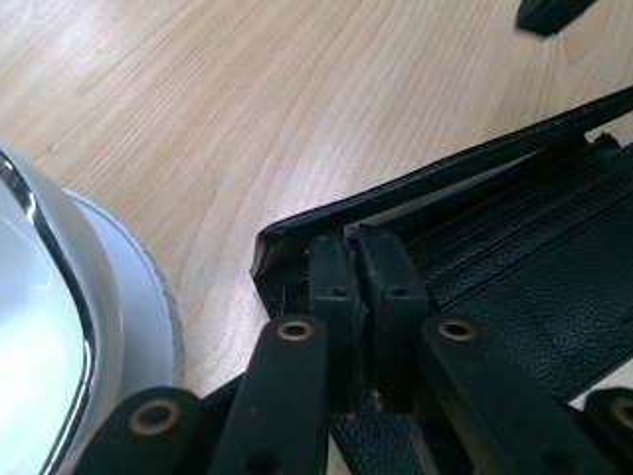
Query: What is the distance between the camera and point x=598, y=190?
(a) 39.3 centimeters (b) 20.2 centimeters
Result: (b)
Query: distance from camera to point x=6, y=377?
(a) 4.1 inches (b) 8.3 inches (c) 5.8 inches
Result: (c)
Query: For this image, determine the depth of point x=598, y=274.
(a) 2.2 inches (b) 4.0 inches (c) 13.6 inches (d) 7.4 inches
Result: (d)
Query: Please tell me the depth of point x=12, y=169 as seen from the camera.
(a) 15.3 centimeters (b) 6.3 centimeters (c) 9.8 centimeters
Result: (c)
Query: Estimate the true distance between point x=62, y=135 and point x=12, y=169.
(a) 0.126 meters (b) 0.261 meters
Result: (a)
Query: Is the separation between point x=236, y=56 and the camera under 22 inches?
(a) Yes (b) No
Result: (a)
